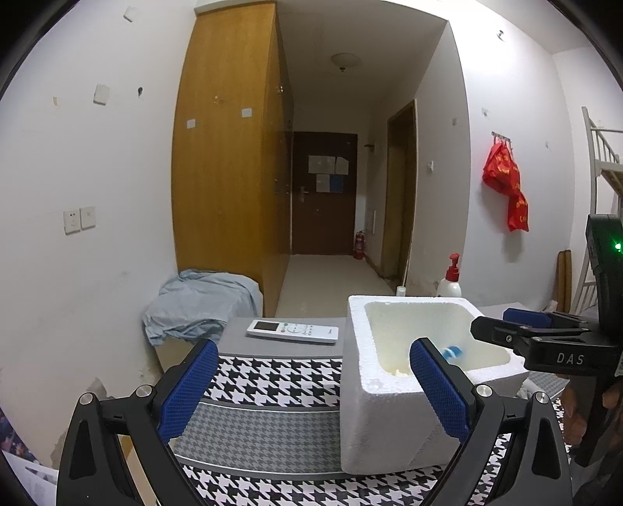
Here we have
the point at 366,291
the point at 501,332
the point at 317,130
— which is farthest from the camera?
the point at 317,130

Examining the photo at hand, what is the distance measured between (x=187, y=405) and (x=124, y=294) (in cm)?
114.5

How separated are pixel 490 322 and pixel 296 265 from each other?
10.997ft

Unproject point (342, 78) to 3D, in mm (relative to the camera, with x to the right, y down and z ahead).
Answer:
(366, -2424, 2273)

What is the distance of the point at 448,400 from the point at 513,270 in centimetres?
197.8

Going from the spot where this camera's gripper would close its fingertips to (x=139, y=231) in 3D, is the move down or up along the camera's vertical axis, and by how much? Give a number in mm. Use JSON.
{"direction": "up", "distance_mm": 234}

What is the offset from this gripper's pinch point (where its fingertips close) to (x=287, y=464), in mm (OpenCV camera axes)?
(-31, 200, 89)

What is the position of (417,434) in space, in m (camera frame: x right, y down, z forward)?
(0.096, 0.149, 0.167)

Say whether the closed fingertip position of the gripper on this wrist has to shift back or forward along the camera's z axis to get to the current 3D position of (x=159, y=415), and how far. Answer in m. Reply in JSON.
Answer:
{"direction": "back", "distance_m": 0.074}

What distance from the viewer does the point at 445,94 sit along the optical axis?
121.6 centimetres

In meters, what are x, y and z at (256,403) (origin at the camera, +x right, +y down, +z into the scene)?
(-0.086, 0.201, 0.318)

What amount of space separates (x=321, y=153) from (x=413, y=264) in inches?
96.52

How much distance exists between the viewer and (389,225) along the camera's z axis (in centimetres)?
282.5

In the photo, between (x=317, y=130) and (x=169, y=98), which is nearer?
(x=169, y=98)

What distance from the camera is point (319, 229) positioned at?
12.848 feet

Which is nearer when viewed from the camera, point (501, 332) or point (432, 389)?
point (432, 389)

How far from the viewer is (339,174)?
363.4cm

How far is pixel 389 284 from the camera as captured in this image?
2829 millimetres

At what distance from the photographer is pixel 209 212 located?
1.316 metres

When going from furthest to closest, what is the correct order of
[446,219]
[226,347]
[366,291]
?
[366,291] > [446,219] > [226,347]

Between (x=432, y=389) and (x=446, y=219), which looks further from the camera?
(x=446, y=219)

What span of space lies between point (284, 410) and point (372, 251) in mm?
3269

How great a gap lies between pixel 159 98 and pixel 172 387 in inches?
60.39

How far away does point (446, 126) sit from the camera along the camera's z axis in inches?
52.49

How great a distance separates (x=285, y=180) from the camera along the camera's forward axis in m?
2.800

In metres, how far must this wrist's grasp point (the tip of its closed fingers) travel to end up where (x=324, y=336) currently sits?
0.363

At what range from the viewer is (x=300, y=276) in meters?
3.072
